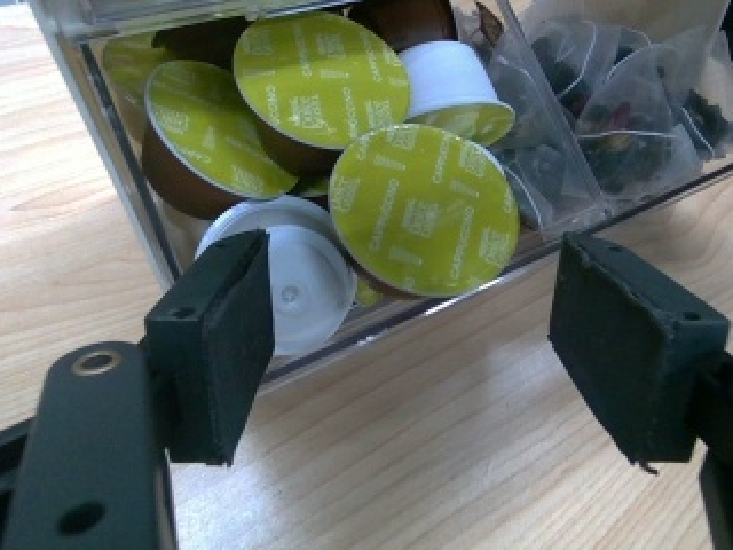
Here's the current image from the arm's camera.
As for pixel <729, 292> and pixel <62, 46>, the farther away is pixel <729, 292>.
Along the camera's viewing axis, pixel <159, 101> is 0.144 m out.
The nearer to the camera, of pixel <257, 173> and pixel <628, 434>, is pixel <628, 434>.
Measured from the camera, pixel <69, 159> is 0.268 m away.
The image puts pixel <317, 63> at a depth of 0.146 m.
